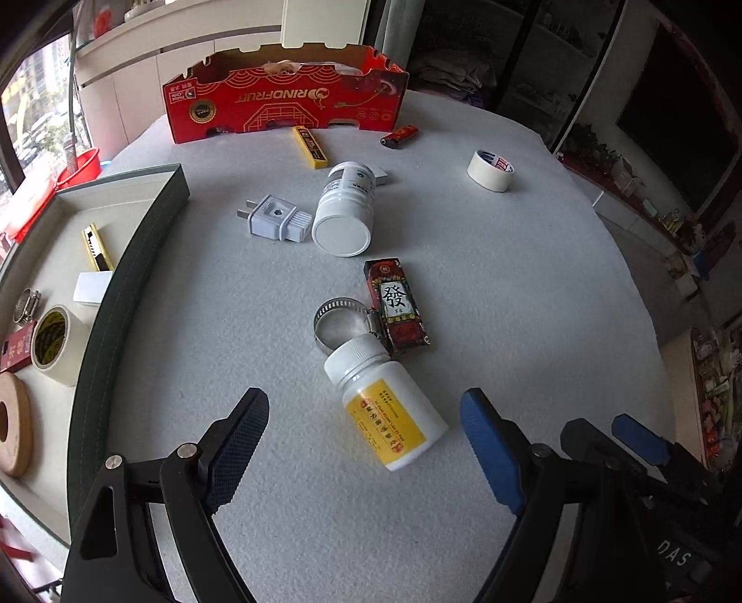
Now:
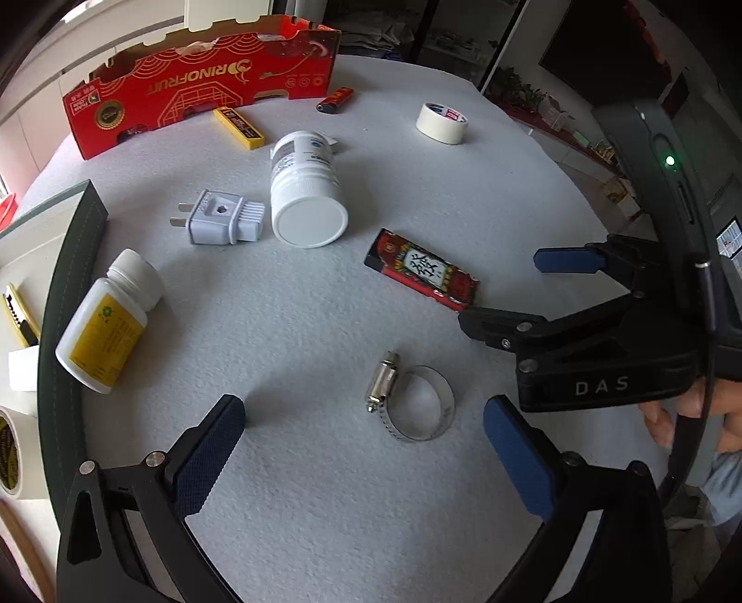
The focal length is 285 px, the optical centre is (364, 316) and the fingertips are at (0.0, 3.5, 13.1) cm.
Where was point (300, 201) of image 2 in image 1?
[334, 217]
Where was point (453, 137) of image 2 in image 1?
[498, 185]
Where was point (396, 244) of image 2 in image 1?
[392, 271]
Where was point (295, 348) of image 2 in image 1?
[305, 326]
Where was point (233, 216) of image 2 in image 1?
[285, 219]
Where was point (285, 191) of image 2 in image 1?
[326, 207]
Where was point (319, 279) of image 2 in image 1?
[340, 281]
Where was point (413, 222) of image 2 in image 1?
[431, 253]
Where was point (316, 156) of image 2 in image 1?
[356, 185]
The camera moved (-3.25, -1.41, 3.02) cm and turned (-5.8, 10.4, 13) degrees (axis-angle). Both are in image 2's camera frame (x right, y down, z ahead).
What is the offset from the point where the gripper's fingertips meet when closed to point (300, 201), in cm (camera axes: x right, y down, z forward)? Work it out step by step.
Same point in image 1: (334, 217)
Lens distortion: small
Without the rotation = (334, 217) rotated by (5.8, -10.4, -13) degrees = (251, 195)
Disparity in x = 251 - 300 = -49 px
Pixels from centre = 251 - 364 = -113 px
Depth = (focal length * move right - pixels from centre * move ahead) / disparity = (285 * (-3.25) - (-113) * 3.02) / (-49) = (-926.25 - (-341.26)) / (-49) = -584.99 / (-49) = 11.9 cm
Right of the camera ~ -2.9 cm
Down from the camera ~ -5.2 cm
From the fingertips = (right, down, depth) - fingertips = (-2.9, -5.2, 11.9) - (0.0, 3.5, 13.1) = (-2.9, -8.7, -1.2) cm
Would the fingertips close on that exact spot? no
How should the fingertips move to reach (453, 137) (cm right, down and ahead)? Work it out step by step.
Same point in image 1: (498, 185)
Lens distortion: noticeable, but triangulation still works here
Without the rotation = (498, 185) rotated by (5.8, -10.4, -13) degrees = (410, 136)
Disparity in x = 410 - 453 = -43 px
Pixels from centre = 410 - 364 = 46 px
Depth = (focal length * move right - pixels from centre * move ahead) / disparity = (285 * (-3.25) - 46 * 3.02) / (-43) = (-926.25 - 138.92) / (-43) = -1065.17 / (-43) = 24.8 cm
Right of the camera ~ 9.5 cm
Down from the camera ~ -19.0 cm
From the fingertips = (right, down, depth) - fingertips = (9.5, -19.0, 24.8) - (0.0, 3.5, 13.1) = (9.5, -22.5, 11.7) cm
Would the fingertips close on that exact spot? no
